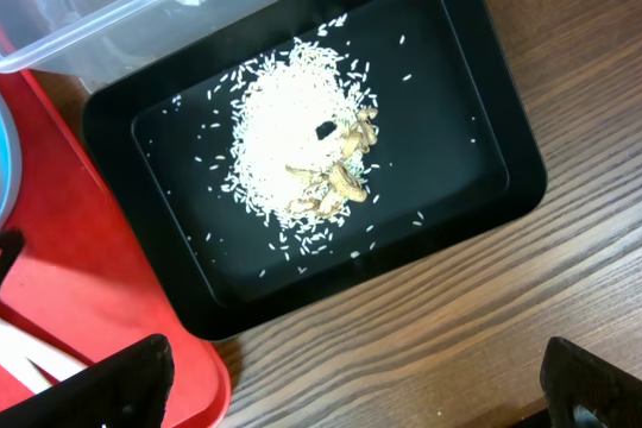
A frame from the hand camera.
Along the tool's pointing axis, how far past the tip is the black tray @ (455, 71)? Something like 22.2 cm.
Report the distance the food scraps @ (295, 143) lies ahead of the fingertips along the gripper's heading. Roughly 20.4 cm ahead of the tips.
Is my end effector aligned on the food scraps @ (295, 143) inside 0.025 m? no
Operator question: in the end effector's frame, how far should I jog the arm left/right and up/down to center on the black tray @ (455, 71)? Shift 7.0 cm to the right and 4.9 cm up.
